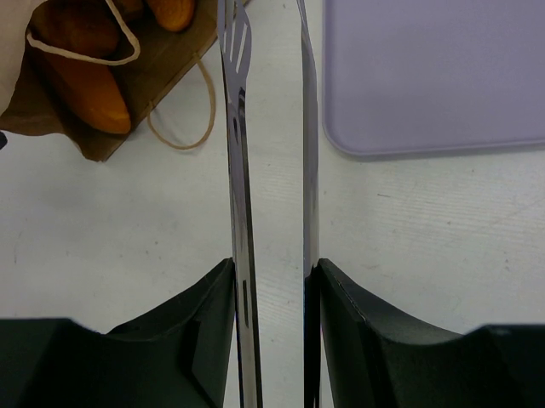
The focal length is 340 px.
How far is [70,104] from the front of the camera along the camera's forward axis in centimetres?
35.4

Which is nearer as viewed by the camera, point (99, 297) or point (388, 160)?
point (388, 160)

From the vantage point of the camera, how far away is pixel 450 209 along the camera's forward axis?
24.8 centimetres

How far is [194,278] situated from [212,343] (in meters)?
0.246

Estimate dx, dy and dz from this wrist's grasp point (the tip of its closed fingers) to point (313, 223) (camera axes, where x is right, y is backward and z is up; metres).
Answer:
(0.031, -0.137, 0.005)

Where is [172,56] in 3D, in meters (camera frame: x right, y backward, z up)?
(-0.116, -0.361, 0.166)

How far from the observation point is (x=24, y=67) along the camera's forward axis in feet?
1.079

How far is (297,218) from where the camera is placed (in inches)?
11.53

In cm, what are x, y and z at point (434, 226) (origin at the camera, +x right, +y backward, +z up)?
(11.7, -25.1, -1.3)

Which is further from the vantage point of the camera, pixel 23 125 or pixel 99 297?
pixel 99 297

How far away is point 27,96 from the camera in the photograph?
12.52 inches

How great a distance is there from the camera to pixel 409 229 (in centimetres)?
25.7

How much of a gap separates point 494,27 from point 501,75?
40mm

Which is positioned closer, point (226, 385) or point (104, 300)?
point (226, 385)

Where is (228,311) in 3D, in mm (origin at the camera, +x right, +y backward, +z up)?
(-18, -119, -36)

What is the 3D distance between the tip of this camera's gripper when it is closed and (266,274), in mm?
154

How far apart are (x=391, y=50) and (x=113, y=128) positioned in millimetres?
285

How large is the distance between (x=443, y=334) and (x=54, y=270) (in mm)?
457

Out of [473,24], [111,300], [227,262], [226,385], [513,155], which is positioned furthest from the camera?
[111,300]

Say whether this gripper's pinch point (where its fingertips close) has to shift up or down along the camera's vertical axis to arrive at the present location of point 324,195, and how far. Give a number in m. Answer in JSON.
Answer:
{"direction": "up", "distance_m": 0.030}

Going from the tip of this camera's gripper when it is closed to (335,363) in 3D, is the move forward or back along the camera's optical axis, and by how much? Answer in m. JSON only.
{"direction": "back", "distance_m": 0.043}

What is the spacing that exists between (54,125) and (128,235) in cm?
13.2

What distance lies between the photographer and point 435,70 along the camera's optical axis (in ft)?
0.860

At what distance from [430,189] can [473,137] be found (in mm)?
49

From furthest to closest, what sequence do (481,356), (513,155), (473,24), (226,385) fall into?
(226,385), (473,24), (513,155), (481,356)

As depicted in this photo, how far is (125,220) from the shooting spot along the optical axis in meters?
0.369

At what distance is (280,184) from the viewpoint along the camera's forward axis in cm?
30.2
